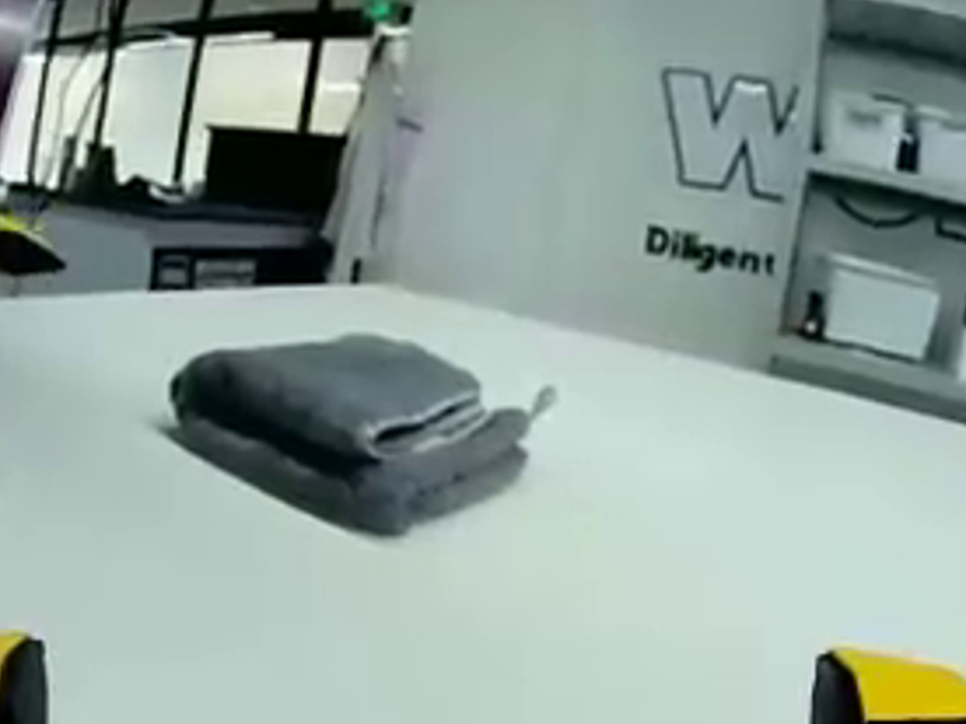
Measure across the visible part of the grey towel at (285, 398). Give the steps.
Physical size ≈ 20.2 cm
Opposite edges: (173, 398), (481, 398)
Size in pixels = 481 − 173 = 308 px
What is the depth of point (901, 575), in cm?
38.7
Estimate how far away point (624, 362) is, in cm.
101.9
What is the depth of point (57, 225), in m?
2.549
